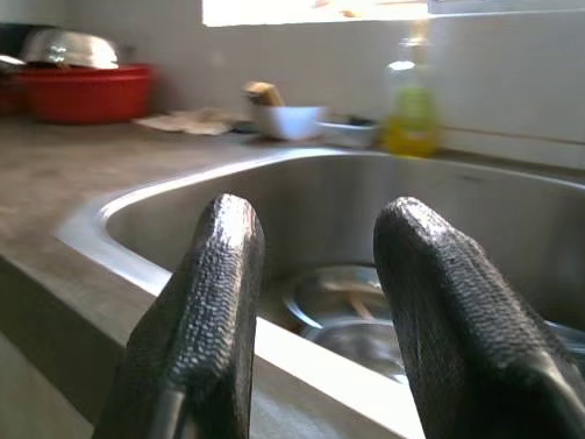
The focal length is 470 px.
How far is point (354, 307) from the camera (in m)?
0.613
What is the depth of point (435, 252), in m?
0.077
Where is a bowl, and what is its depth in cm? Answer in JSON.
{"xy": [282, 122], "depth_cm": 73.7}
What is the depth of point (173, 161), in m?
0.619
